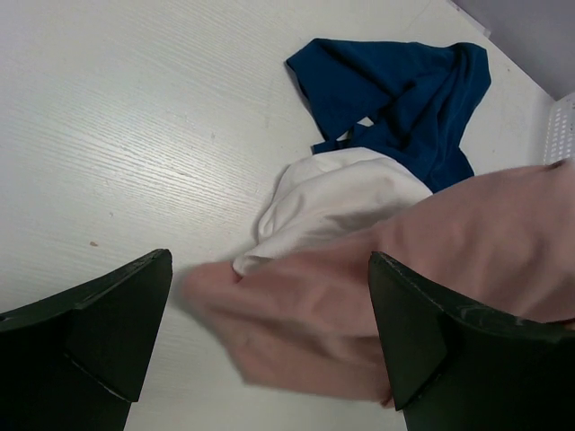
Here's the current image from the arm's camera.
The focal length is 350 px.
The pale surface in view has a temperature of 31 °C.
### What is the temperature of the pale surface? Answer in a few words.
31 °C

### What's the z-distance of the bunched plain white t-shirt at (341, 192) from the camera in millimetres? A rough figure will do.
Looks like 360 millimeters.

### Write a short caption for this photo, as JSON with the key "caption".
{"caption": "A gripper above navy, white and pink cloths on a pale surface"}

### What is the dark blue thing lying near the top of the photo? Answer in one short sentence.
It is a crumpled piece of fabric, possibly a garment.

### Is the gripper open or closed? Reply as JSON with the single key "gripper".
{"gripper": "open"}

### What's the range from the camera to the point at (527, 246) in millimetres? A rough figure will do.
Roughly 238 millimeters from the viewpoint.

